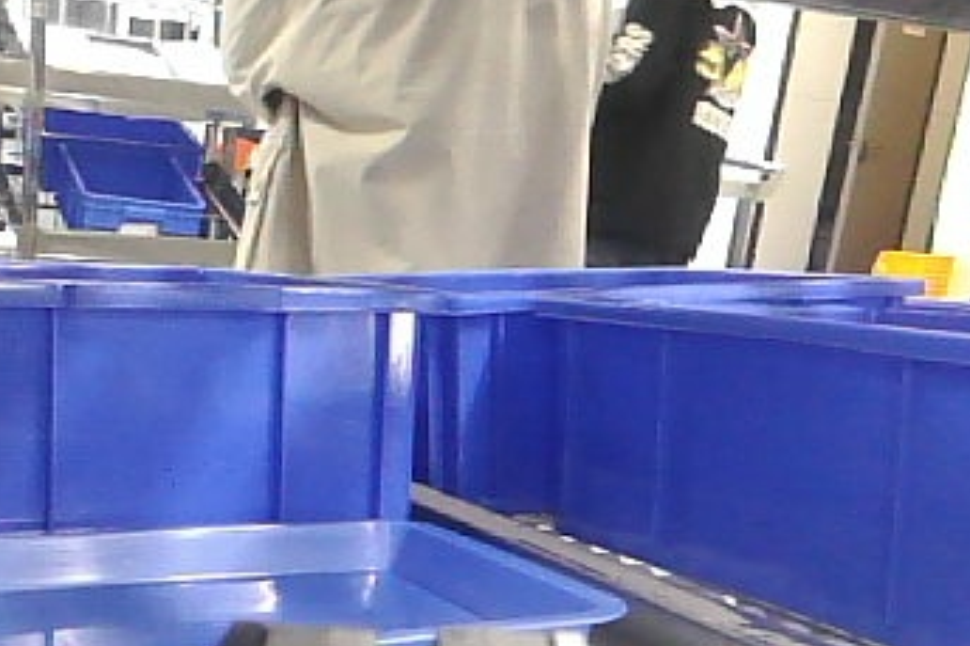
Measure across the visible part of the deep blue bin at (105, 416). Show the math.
True span: about 13.6 cm
Opposite edges: (102, 525), (110, 283)
Span in pixels = sqrt((110 - 102)^2 + (525 - 283)^2) = 242 px
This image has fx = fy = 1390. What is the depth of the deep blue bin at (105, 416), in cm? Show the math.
Distance = focal length * true span / span in pixels = 1390 * 13.6 / 242 = 78.1 cm
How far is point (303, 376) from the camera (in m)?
0.82
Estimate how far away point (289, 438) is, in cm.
82.5
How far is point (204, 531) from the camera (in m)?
0.80
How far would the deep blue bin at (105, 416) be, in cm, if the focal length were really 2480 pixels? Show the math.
Distance = focal length * true span / span in pixels = 2480 * 13.6 / 242 = 139.4 cm
